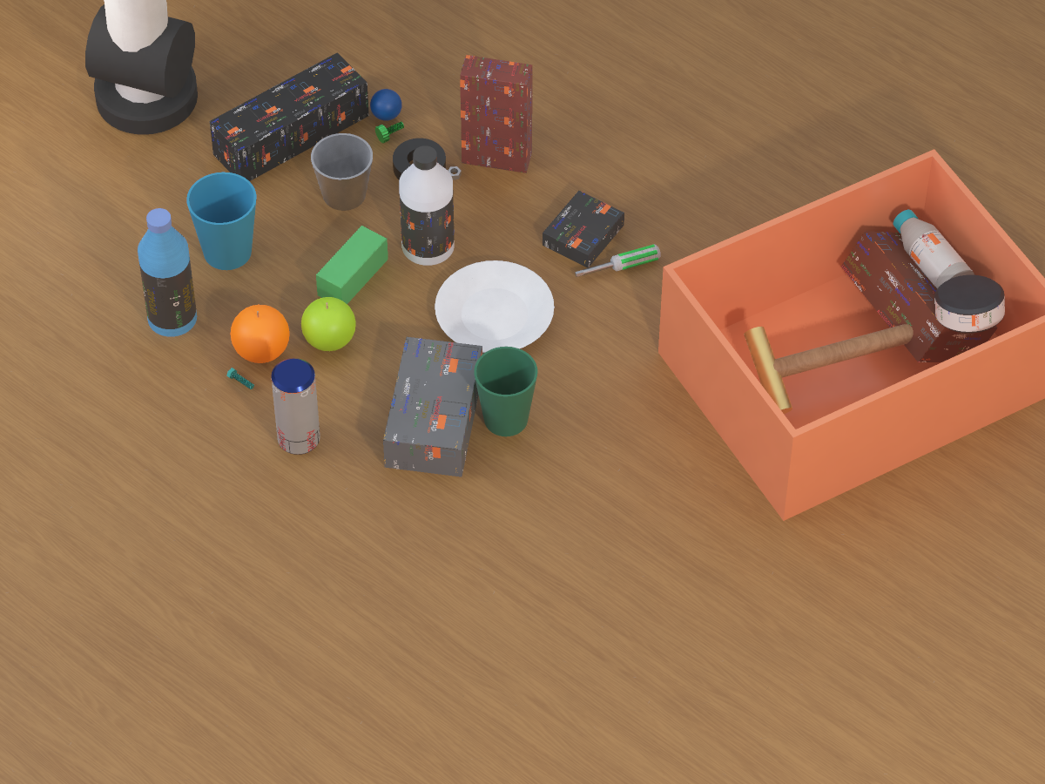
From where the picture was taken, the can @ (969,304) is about 3.84 m away.
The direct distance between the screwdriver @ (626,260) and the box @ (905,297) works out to 0.37 m.
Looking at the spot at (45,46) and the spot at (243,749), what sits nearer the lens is the spot at (243,749).
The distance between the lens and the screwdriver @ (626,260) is 4.05 m.
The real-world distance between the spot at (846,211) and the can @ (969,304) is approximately 0.22 m.
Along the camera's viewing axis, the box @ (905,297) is 3.92 m out.
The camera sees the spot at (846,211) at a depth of 3.95 m.
